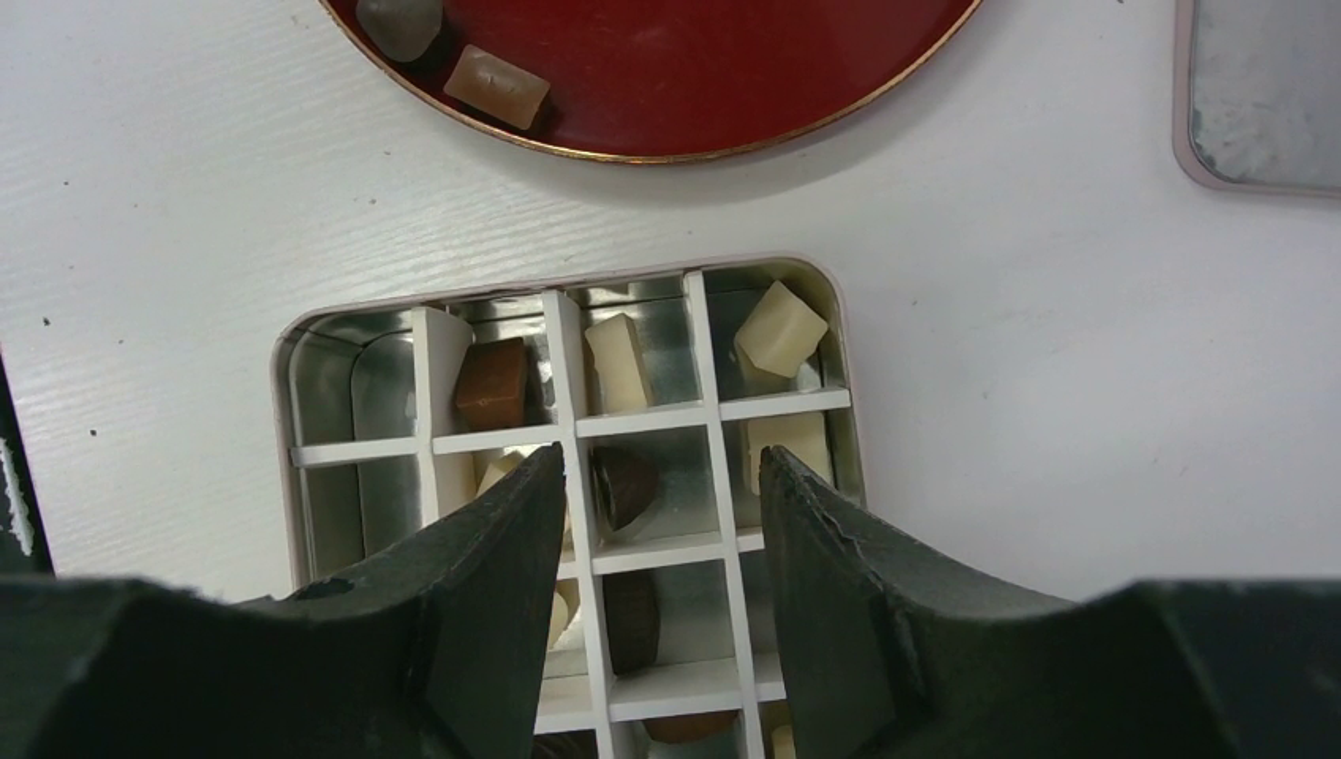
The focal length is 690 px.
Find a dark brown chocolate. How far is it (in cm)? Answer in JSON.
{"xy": [491, 383], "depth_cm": 23.3}
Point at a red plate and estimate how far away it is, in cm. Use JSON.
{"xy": [691, 79], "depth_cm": 26.9}
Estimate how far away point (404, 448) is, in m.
0.214
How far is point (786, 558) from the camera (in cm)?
11.3
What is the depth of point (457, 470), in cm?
22.8
